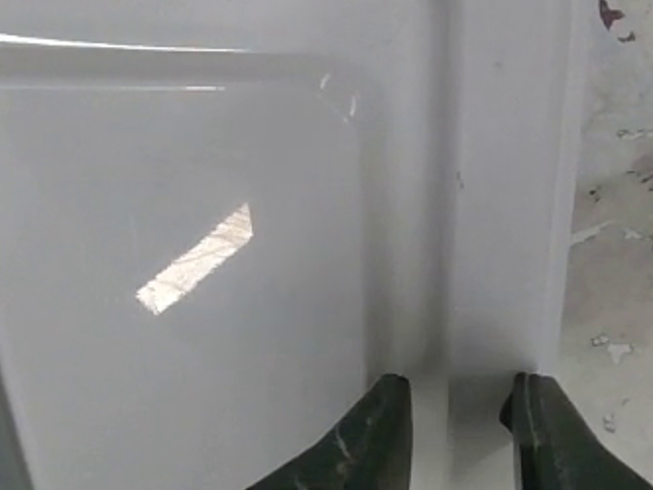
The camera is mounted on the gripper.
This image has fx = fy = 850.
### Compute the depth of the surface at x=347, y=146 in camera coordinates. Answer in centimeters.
14 cm

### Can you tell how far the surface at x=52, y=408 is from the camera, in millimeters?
164 mm

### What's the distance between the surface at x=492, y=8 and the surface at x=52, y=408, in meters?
0.10 m

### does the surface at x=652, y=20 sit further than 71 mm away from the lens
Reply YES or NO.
YES

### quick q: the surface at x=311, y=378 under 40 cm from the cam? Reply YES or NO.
YES

